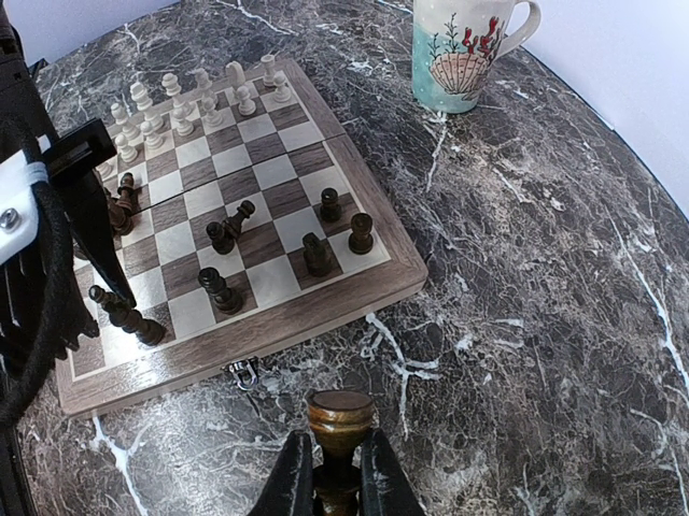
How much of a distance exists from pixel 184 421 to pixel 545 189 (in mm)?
360

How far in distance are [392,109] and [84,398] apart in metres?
0.375

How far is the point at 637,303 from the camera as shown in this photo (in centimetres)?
24.9

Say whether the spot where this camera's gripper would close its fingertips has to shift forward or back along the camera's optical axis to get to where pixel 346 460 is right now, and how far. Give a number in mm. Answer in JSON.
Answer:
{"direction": "back", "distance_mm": 18}

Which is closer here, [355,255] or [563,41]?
[355,255]

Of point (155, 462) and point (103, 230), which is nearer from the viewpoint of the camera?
point (103, 230)

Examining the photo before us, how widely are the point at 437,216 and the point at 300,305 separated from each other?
0.136 meters

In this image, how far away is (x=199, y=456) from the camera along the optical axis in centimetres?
21.7

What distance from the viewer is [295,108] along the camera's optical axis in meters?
0.321

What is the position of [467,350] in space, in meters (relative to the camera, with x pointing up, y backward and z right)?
(-0.065, -0.244, 0.094)

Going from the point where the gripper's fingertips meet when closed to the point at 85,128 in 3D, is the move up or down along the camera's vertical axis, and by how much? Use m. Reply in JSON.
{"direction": "up", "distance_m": 0.107}

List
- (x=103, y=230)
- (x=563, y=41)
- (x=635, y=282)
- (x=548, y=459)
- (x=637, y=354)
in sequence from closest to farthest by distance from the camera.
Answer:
1. (x=103, y=230)
2. (x=548, y=459)
3. (x=637, y=354)
4. (x=635, y=282)
5. (x=563, y=41)

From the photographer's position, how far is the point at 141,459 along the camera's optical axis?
21.4 centimetres

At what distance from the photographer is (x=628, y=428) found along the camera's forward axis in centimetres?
20.5

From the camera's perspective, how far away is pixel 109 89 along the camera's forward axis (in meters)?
0.408

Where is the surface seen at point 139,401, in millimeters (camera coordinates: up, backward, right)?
(-103, -229, -141)

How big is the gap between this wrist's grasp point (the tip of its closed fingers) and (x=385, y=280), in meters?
0.159

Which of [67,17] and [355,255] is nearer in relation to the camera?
[355,255]

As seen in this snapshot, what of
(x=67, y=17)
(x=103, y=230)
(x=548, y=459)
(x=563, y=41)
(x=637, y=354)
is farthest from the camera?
(x=67, y=17)

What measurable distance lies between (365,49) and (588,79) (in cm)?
30.1

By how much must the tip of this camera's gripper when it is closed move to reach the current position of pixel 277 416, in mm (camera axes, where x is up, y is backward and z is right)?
(-54, -136, -39)

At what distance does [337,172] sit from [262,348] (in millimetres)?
145

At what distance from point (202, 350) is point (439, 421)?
6.44 inches

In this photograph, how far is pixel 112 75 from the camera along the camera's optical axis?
16.71 inches

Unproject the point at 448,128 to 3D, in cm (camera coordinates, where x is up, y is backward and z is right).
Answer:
(12.9, -33.9, 11.3)

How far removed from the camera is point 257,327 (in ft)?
0.763

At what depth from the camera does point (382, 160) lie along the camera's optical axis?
322 mm
